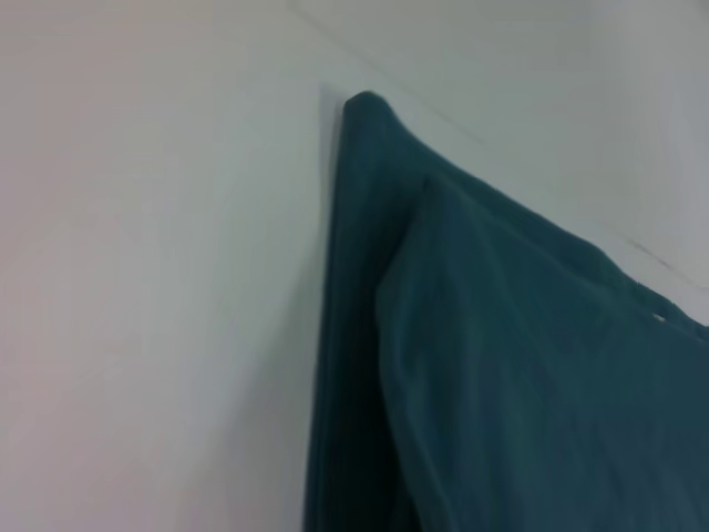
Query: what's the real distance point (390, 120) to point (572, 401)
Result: 6.1 inches
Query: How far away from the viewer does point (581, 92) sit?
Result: 20.3 inches
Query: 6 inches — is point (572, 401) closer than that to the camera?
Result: No
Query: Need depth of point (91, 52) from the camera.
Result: 9.2 inches
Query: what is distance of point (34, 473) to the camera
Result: 6.4 inches
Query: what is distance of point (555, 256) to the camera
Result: 14.5 inches
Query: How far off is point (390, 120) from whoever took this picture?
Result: 12.6 inches
